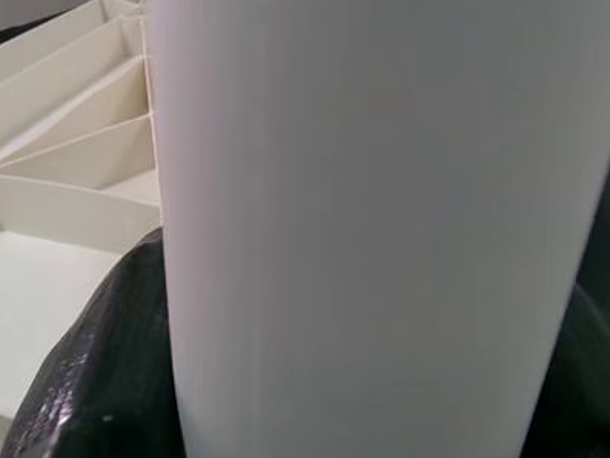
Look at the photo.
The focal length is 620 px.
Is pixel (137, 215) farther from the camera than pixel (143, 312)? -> yes
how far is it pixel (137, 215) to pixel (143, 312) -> 22.4 cm
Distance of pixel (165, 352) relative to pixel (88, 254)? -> 25.0 cm
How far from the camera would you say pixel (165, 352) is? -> 6.1 cm
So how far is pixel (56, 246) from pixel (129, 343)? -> 26.1 cm
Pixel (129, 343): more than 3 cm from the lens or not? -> yes
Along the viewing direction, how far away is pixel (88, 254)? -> 29.4 cm
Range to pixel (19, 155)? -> 32.1 cm
